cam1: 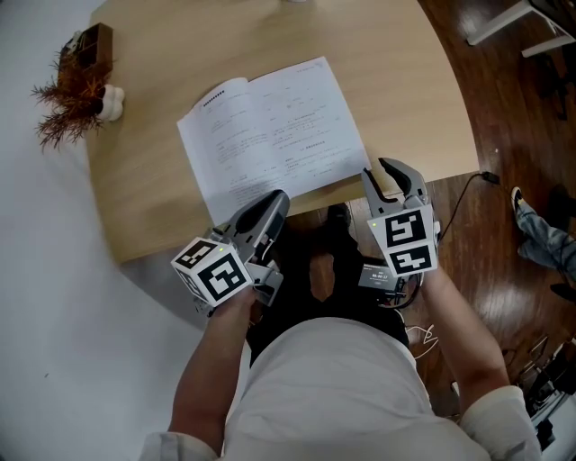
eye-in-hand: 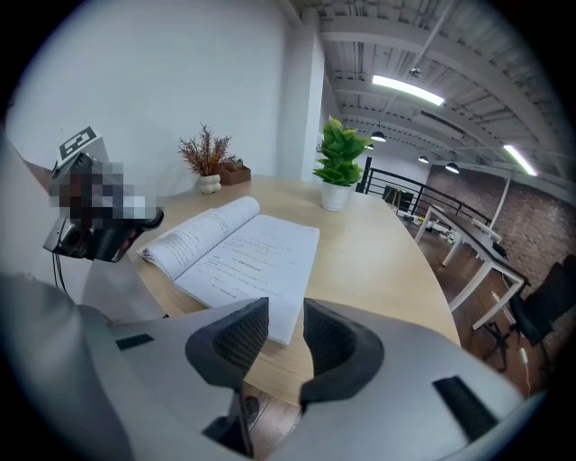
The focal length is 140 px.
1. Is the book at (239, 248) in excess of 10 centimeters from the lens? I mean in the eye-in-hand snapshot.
yes
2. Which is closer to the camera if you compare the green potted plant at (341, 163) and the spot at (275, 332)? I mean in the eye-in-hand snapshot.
the spot at (275, 332)
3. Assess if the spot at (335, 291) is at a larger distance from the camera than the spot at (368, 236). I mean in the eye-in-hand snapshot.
no
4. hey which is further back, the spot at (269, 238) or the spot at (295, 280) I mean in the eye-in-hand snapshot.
the spot at (269, 238)
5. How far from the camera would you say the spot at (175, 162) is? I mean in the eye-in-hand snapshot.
50.5 centimeters
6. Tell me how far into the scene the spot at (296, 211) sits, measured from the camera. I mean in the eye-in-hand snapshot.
42.7 centimeters
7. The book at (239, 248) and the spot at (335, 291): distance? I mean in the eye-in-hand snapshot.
18.2 centimeters
